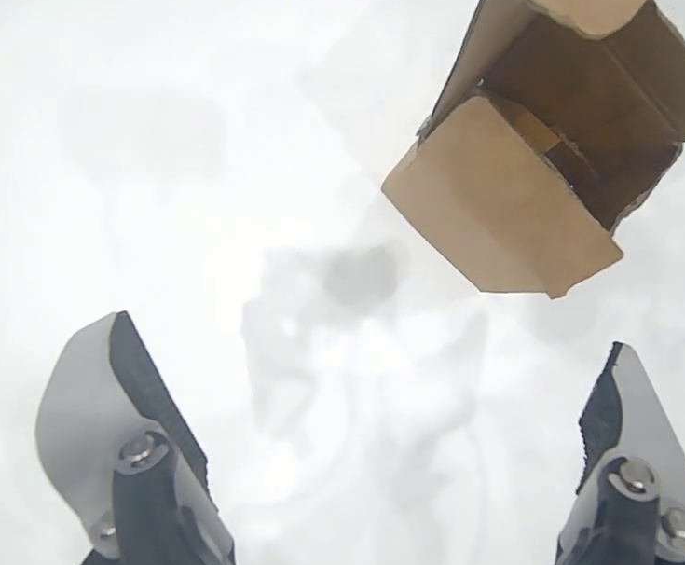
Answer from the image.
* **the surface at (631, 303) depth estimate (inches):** 9.7
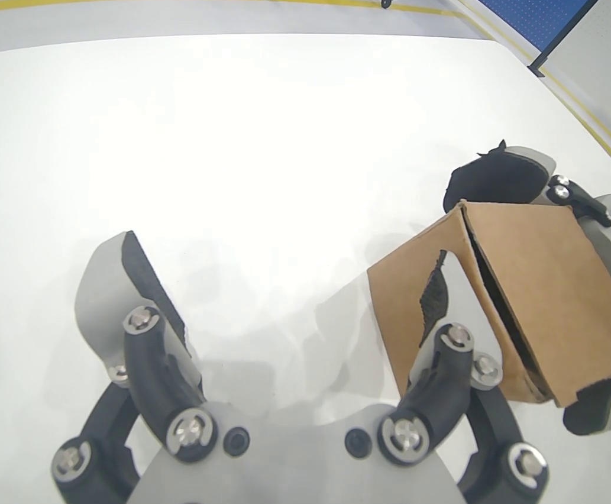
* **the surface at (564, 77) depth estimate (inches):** 84.6
